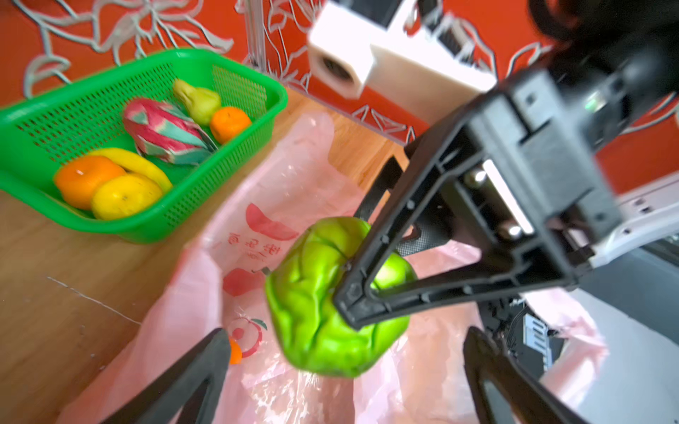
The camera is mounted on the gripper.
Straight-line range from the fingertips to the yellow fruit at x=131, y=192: 0.347 m.
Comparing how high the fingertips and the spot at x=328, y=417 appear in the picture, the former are higher.
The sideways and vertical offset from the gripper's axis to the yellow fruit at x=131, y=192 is 0.270 m left and 0.034 m down.
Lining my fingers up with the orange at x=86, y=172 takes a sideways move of 0.347 m left.
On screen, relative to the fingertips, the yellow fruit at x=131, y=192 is higher.
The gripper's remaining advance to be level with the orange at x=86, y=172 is 0.243 m.
